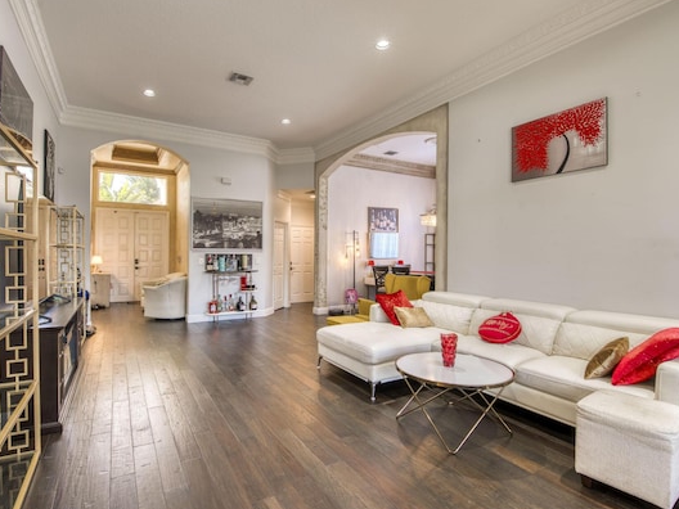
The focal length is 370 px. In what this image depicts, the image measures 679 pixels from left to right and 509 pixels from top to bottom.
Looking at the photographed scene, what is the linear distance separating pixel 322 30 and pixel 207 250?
14.5 feet

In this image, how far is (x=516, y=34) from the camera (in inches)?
149

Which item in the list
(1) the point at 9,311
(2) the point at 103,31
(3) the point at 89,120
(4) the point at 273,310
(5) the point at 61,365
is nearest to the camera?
(1) the point at 9,311

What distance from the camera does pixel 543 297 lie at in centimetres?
382

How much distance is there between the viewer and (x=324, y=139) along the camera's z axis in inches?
282

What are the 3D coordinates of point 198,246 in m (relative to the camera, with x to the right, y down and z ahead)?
(-2.59, -0.15, 6.66)

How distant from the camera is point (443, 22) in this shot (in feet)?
11.6

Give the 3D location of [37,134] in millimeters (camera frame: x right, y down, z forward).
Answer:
(-3392, -1352, 3944)

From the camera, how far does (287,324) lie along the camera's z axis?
6644 millimetres

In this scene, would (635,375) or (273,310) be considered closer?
(635,375)

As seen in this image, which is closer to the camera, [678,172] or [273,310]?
[678,172]

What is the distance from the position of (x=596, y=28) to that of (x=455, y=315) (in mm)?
2920

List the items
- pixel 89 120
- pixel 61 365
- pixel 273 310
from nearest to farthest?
pixel 61 365
pixel 89 120
pixel 273 310

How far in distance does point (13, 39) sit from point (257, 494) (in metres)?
3.94

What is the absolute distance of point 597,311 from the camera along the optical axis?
3355 mm

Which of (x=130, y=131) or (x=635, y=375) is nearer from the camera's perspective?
(x=635, y=375)

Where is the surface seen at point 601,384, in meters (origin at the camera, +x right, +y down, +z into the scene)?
(1.71, 0.86, 2.60)

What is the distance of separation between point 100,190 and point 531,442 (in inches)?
384

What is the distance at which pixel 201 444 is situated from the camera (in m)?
2.54

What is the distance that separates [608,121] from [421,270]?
21.7 feet

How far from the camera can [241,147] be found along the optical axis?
703 cm

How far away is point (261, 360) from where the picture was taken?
14.6ft

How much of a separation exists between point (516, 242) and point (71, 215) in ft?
17.6
